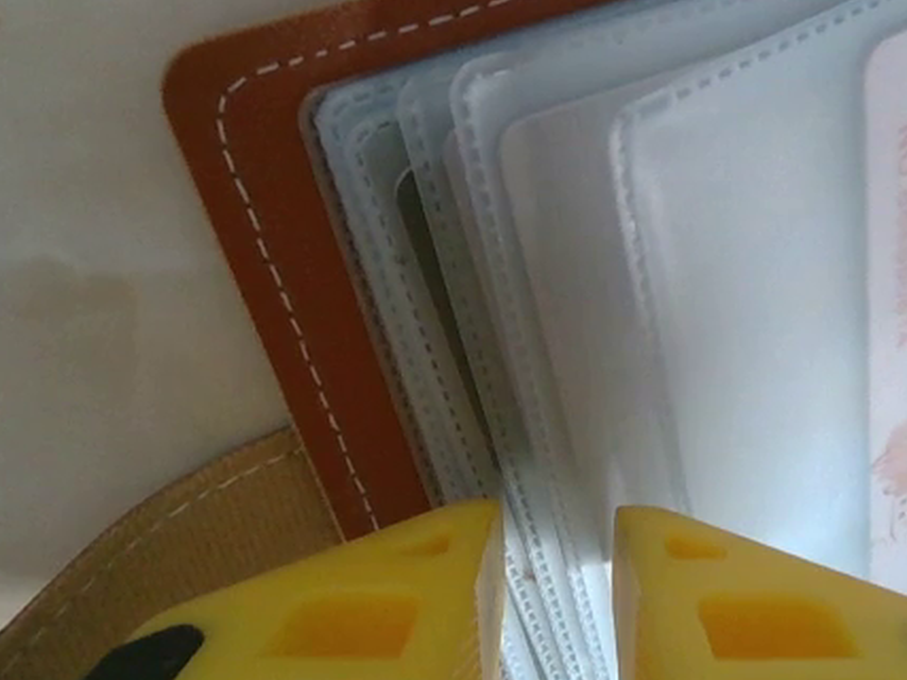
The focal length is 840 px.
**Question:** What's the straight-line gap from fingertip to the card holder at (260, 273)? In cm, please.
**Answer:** Roughly 4.5 centimeters

